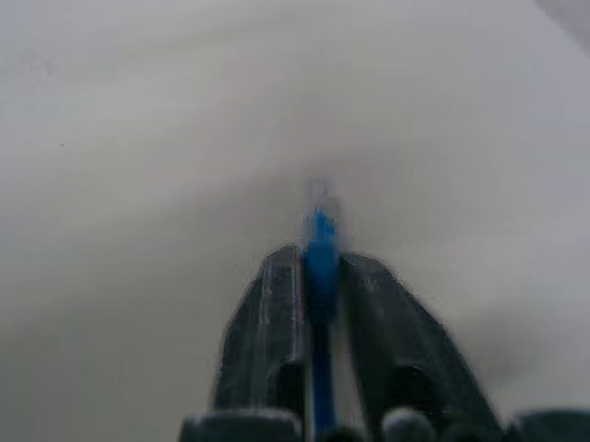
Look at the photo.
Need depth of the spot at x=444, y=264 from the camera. Depth: 10.3 centimeters.
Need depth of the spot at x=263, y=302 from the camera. Depth: 7.0 centimeters.
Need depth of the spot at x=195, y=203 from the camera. Depth: 11.0 centimeters.
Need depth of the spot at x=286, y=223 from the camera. Depth: 10.8 centimeters.
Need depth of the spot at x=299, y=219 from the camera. Depth: 10.9 centimeters.
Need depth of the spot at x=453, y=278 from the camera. Depth: 10.1 centimeters.
